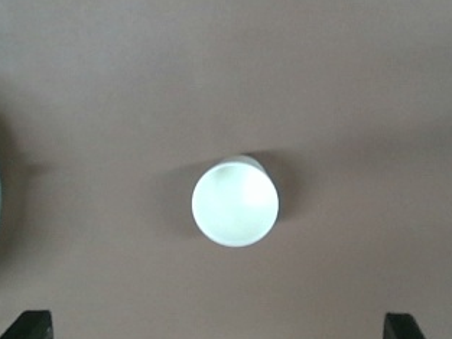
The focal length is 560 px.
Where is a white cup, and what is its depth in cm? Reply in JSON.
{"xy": [234, 204], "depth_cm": 51.0}
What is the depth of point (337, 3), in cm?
55.1
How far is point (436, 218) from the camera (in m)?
0.586
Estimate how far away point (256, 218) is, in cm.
50.9
